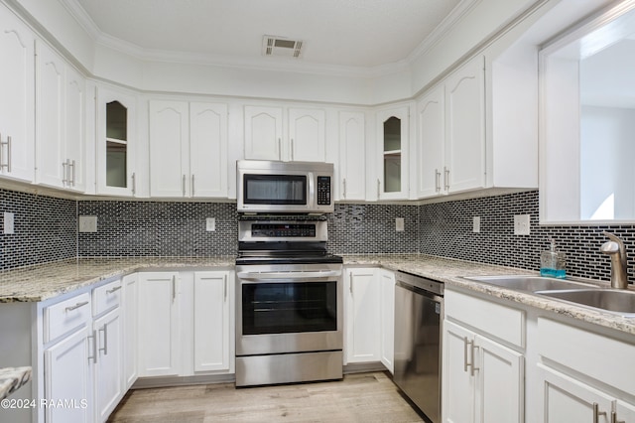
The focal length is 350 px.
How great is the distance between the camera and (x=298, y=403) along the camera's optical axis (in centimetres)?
230

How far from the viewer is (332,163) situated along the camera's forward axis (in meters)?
2.96

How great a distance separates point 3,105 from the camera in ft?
5.30

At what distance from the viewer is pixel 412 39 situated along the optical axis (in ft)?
8.25

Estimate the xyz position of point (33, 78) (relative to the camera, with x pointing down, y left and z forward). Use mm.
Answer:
(-695, 1492, 1830)

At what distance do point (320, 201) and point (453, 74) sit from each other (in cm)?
132

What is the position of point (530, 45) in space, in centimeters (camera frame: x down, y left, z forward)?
(-92, -118, 193)

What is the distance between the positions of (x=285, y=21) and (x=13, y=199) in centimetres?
201

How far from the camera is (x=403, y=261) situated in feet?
8.87

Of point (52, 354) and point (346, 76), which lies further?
point (346, 76)

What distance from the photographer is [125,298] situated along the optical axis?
2287 millimetres

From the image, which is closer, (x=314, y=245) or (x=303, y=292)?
(x=303, y=292)

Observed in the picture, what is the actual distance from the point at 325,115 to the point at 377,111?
46 centimetres

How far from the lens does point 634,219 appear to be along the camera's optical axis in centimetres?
154

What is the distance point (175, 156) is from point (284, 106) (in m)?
0.97

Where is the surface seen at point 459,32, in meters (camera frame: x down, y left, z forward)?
(-1.12, -0.89, 2.17)

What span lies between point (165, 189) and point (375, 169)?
173 centimetres

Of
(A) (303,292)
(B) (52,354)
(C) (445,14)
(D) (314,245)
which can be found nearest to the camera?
(B) (52,354)

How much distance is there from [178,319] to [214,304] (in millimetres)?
271

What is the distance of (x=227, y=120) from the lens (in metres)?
2.84

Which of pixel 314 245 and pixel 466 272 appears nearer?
pixel 466 272

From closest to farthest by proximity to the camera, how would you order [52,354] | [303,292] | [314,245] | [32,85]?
[52,354], [32,85], [303,292], [314,245]

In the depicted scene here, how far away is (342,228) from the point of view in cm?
324
